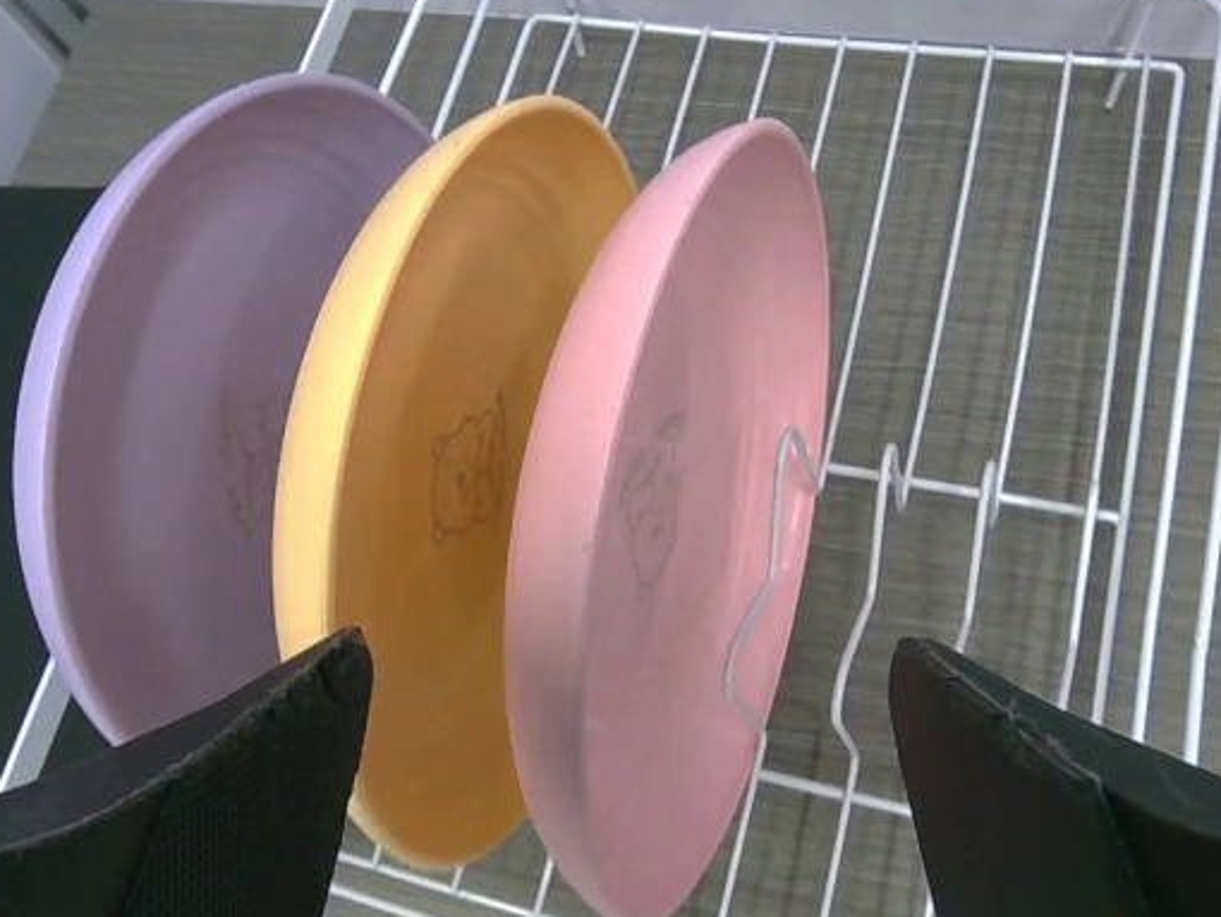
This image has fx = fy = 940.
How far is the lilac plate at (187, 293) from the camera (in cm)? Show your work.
Actual size ≈ 15.5 cm
Edge pixels: (91, 719), (277, 78)
Size in the image = √((277 − 91)² + (719 − 78)²) = 667 px
Depth = focal length × actual size ÷ size in the image = 940 × 15.5 ÷ 667 = 21.8 cm
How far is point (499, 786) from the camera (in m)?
0.258
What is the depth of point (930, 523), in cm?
34.6
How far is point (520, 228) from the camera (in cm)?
25.2
